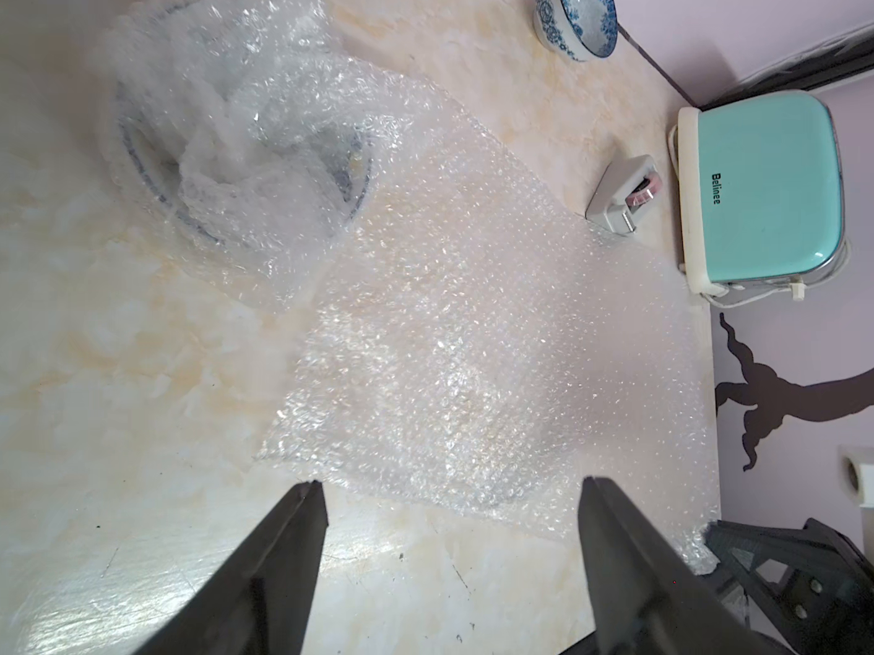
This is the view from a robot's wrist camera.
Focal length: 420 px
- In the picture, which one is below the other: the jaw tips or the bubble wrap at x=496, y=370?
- The jaw tips appear below the bubble wrap at x=496, y=370 in the picture.
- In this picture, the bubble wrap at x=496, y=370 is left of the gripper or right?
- Right, that's it.
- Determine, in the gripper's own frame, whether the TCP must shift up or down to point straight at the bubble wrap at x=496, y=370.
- Go down.
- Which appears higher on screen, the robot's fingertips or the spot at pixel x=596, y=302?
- In the shot, the spot at pixel x=596, y=302 appears higher than the robot's fingertips.
